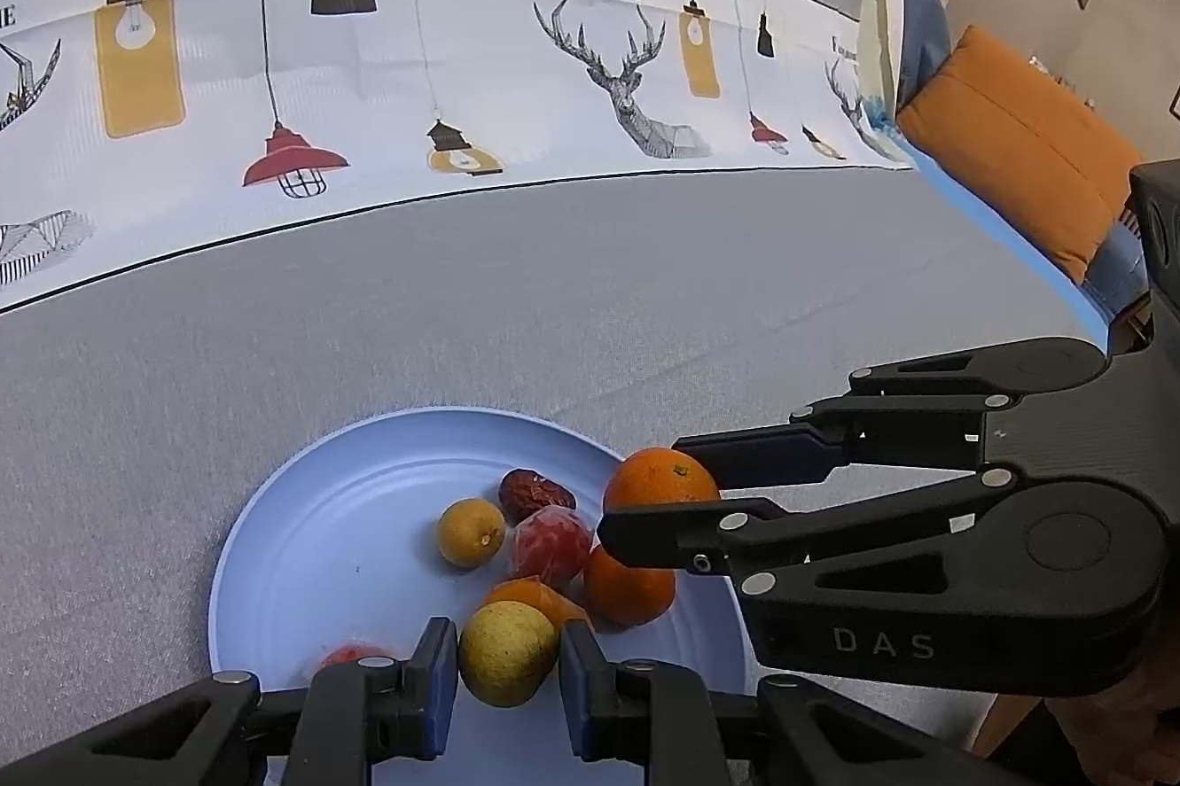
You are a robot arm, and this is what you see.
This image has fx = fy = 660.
Sorting detections by x ascending, would the plate near (332,556) come before or after an object sitting exactly at the image centre?
Answer:
before
Suppose a fan blew on the plate near (332,556) from the side that faces away from the centre of the picture. Which way would it get pushed, left or right?
Answer:
right
